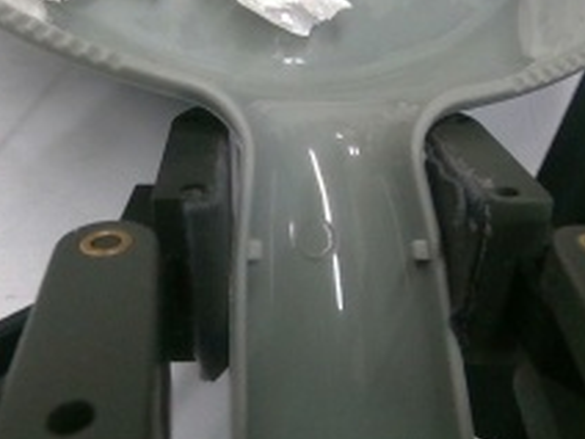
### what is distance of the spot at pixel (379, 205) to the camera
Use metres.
0.094 m

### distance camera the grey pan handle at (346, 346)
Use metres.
0.084 m

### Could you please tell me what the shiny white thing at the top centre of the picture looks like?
It looks like a crumpled, shiny piece of white or silvery material, perhaps foil or plastic.

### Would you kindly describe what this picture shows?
A close-up view shows dark gripper jaws on either side of the handle of a glossy grey-green scoop or pan-like object, with a crumpled shiny scrap in its wide part, above a pale surface.

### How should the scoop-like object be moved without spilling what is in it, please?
Please hold it firmly by the handle and keep it level while moving it slowly.

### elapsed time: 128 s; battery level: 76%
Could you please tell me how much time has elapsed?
The elapsed time is 128 seconds.

